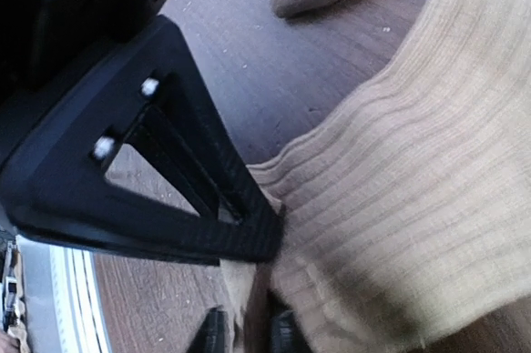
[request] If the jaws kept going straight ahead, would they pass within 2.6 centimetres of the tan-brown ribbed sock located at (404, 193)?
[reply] no
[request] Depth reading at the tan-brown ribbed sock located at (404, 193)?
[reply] approximately 7.8 centimetres
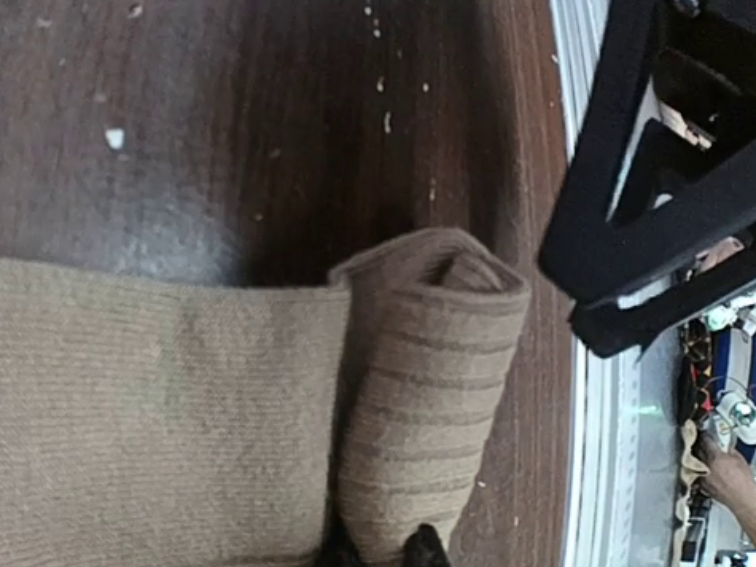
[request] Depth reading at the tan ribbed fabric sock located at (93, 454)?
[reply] approximately 6.3 centimetres
